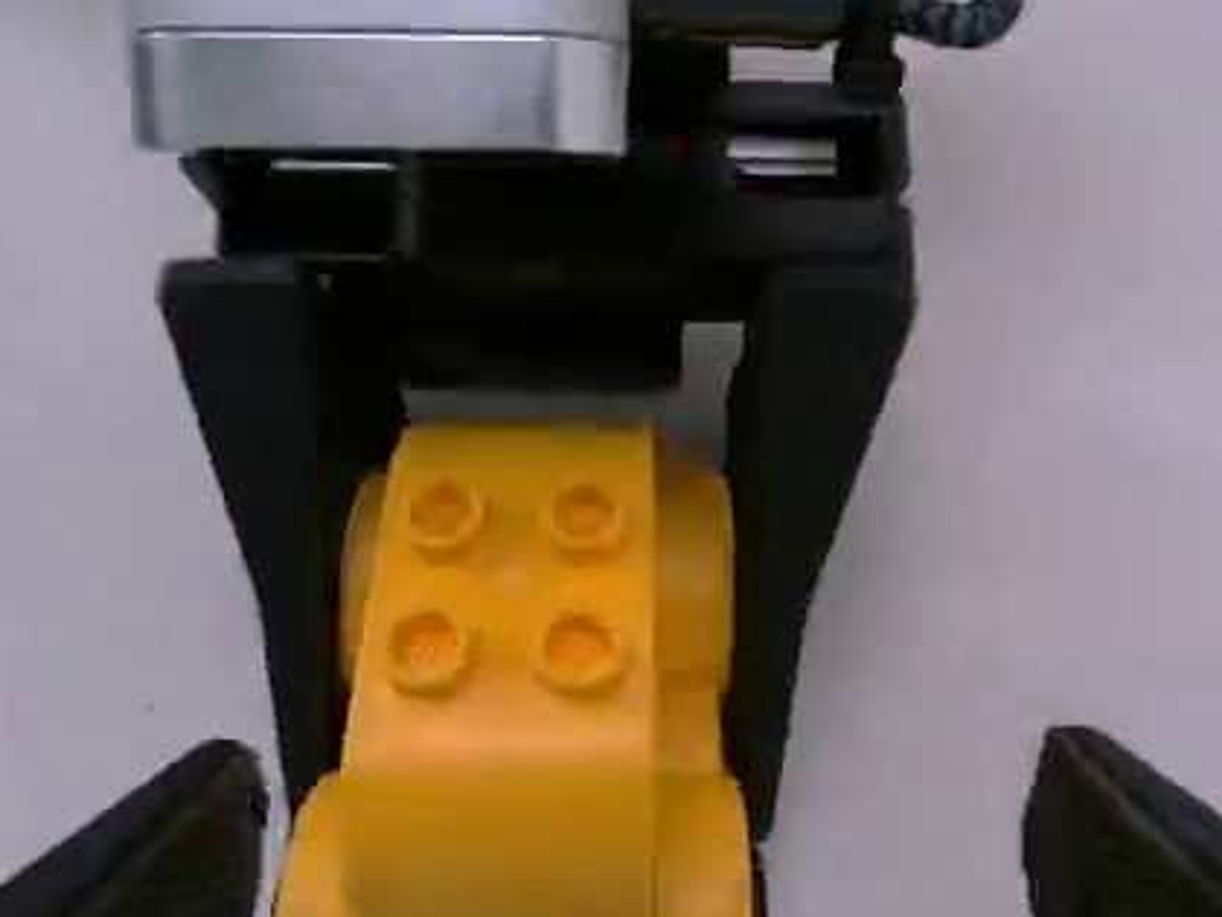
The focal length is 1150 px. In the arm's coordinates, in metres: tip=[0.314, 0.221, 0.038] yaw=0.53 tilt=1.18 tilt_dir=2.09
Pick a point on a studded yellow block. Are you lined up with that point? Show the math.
Studded yellow block: pixel (516, 889)
Spot straight below the gripper: (648, 901)
Error right in the picture ≈ -0.013 m
Error up in the picture ≈ 0.001 m
Picture right, in the arm's axes = (cos(yaw), sin(yaw)) = (cos(0.53), sin(0.53)) = (0.863, 0.506)
Picture up, in the arm's axes = (-sin(yaw), cos(yaw)) = (-0.506, 0.863)
Move = error right × picture right + error up × picture up = -0.013 × (0.863, 0.506) + 0.001 × (-0.506, 0.863) = (-0.012, -0.006) m
New position = tip + move = (0.314, 0.221) + (-0.012, -0.006) = (0.302, 0.215) m
Distance to move = √((-0.012)² + (-0.006)²) = 0.013 m
Lined up (within 0.02 m)? 0.013 < 0.02, so yes
